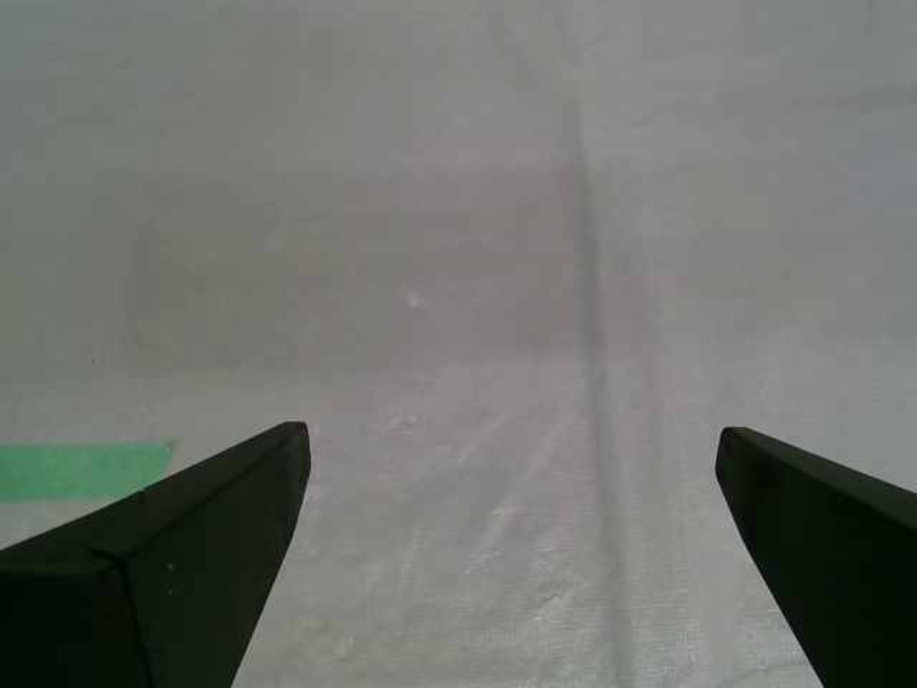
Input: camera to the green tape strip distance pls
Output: about 0.196 meters
